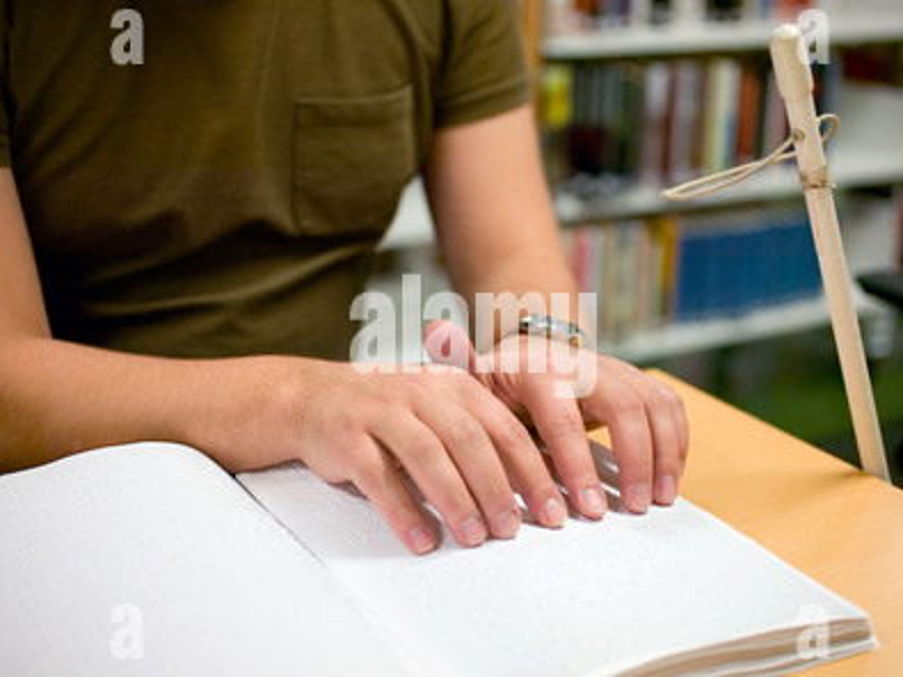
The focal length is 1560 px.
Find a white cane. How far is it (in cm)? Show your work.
Position in the image: (821, 232)
Edges: (776, 30), (885, 479)
Span in the image = sqrt((885 - 776)^2 + (479 - 30)^2) = 462 px
Actual span: about 33.0 cm
Distance from the camera = focal length * actual span / span in the image = 1560 * 33.0 / 462 = 111.4 cm
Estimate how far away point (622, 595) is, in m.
1.025
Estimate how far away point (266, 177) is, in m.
1.587
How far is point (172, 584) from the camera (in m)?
1.017
